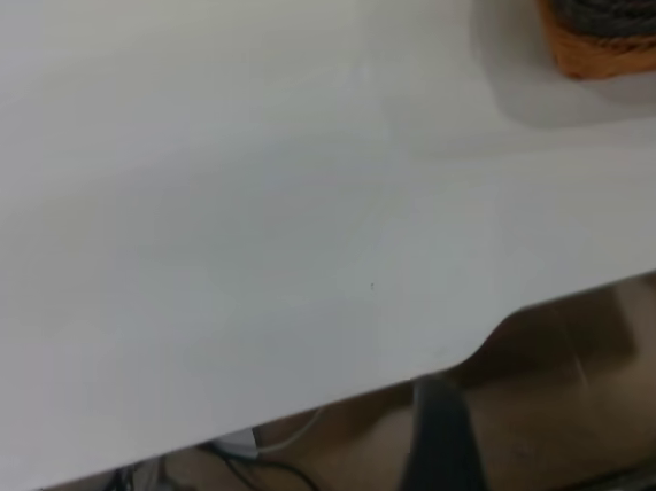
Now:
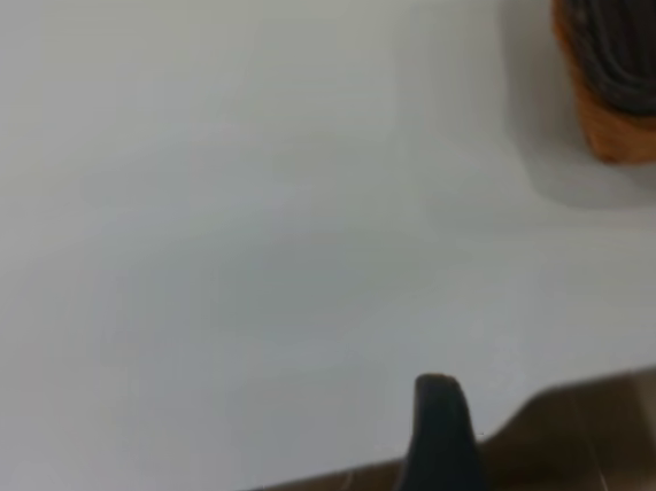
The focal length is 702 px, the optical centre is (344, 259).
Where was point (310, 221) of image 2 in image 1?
[280, 163]
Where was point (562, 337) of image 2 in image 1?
[535, 262]
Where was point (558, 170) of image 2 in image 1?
[527, 90]
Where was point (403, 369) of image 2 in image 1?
[384, 306]
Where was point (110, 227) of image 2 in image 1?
[77, 184]
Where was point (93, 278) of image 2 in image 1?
[66, 237]
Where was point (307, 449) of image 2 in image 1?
[296, 389]
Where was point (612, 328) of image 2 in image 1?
[584, 249]
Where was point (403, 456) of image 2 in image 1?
[389, 388]
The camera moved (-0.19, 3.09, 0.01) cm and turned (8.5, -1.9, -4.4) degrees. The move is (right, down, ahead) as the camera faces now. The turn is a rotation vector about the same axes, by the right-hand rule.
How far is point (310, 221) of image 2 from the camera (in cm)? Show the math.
Match in image 1: (280, 163)
Lens distortion: small
Without the rotation = (280, 163) rotated by (-8.5, 1.9, 4.4) degrees = (307, 264)
Parallax in y = 264 - 221 = 43 px
Pixels from centre = 264 - 259 = 5 px
Depth = (focal length × move down - pixels from centre × move ahead) / parallax = (702 × 3.09 - 5 × 0.01) / 43 = (2169.18 - 0.05) / 43 = 2169.13 / 43 = 50.4 cm
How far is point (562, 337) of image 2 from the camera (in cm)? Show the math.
Match in image 1: (535, 262)
Lens distortion: small
Without the rotation = (535, 262) rotated by (-8.5, 1.9, 4.4) degrees = (558, 383)
Parallax in y = 383 - 337 = 46 px
Pixels from centre = 383 - 259 = 124 px
Depth = (focal length × move down - pixels from centre × move ahead) / parallax = (702 × 3.09 - 124 × 0.01) / 46 = (2169.18 - 1.24) / 46 = 2167.94 / 46 = 47.1 cm
